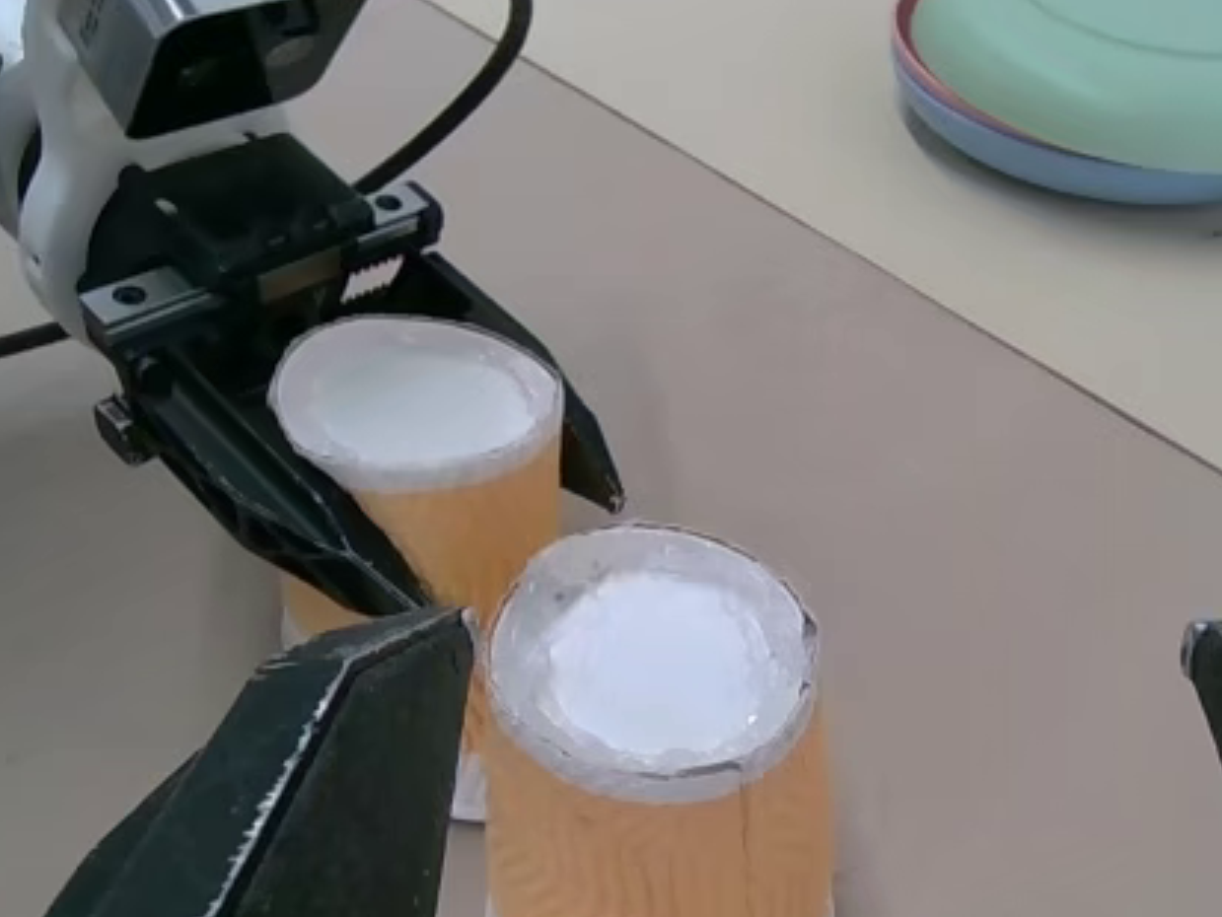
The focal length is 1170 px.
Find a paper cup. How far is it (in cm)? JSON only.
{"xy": [661, 850], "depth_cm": 18.9}
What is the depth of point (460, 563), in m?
0.230
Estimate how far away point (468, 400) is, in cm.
22.9
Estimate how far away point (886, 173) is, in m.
0.487
